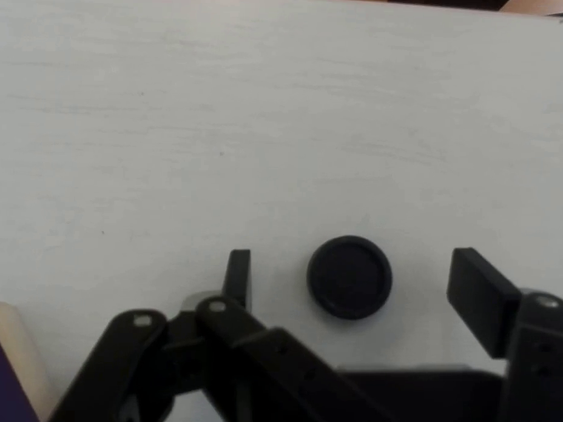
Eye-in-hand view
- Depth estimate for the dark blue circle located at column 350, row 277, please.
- About 0.166 meters.
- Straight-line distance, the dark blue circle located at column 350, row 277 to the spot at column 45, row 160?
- About 0.123 meters.
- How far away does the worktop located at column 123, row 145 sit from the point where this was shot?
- About 0.171 meters.
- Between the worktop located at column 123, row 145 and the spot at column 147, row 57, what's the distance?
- About 0.038 meters.
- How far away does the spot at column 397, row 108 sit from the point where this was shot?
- About 0.187 meters.
